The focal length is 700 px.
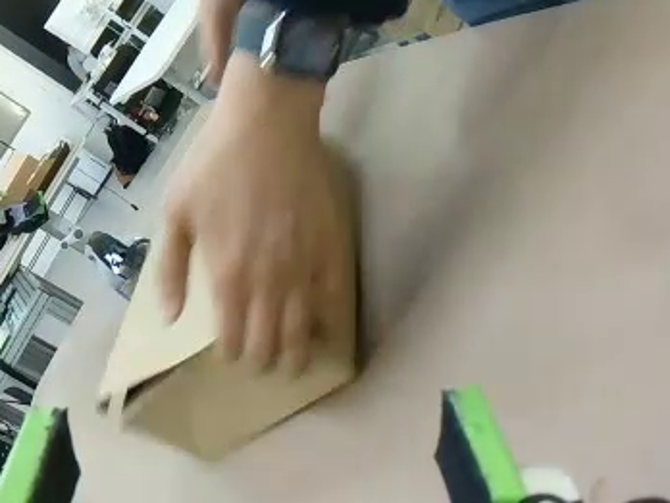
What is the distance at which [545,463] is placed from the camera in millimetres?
315

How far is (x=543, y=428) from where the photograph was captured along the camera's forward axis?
0.33 meters

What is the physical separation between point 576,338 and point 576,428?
49 mm

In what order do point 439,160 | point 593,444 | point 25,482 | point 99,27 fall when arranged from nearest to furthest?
point 25,482, point 593,444, point 439,160, point 99,27

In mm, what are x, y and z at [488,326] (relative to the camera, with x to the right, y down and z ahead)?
(89, 43, 396)

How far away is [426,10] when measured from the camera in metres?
2.34

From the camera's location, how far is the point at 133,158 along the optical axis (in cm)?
506.0

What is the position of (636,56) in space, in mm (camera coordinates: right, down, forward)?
(194, -118, 403)

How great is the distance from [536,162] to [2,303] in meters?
2.47

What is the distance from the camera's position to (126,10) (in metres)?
4.80

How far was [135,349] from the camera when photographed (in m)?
0.54

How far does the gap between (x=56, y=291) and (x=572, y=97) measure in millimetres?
2617

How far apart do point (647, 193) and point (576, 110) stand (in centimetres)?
9.8

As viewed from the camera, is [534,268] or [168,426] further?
[168,426]

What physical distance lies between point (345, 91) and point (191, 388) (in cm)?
38.2

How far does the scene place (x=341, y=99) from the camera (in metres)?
0.72

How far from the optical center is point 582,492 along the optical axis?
29.1 cm

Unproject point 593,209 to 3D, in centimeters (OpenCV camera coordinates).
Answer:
(14.7, -2.2, 37.6)

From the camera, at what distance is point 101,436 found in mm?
747

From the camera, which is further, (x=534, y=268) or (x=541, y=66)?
(x=541, y=66)

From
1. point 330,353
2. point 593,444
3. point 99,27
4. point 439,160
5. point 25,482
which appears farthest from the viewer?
point 99,27

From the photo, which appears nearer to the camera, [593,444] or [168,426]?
[593,444]

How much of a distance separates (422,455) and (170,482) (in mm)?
284
